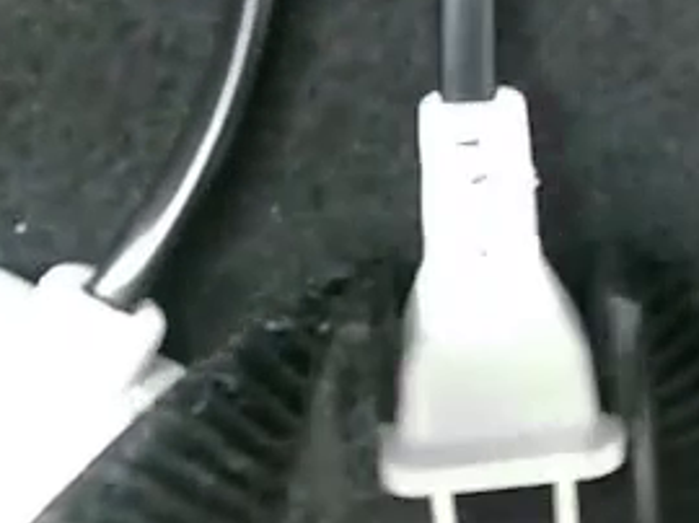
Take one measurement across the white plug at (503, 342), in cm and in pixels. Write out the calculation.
Actual span ≈ 3.8 cm
Edges: (503, 89), (503, 488)
Apparent span = 488 - 89 = 399 px
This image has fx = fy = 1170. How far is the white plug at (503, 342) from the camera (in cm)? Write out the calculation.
Distance = focal length * actual span / apparent span = 1170 * 3.8 / 399 = 11.1 cm
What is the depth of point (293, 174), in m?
0.112
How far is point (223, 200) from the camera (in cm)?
11.3
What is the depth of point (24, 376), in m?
0.110
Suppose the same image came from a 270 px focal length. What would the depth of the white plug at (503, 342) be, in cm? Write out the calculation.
Distance = focal length * actual span / apparent span = 270 * 3.8 / 399 = 2.6 cm
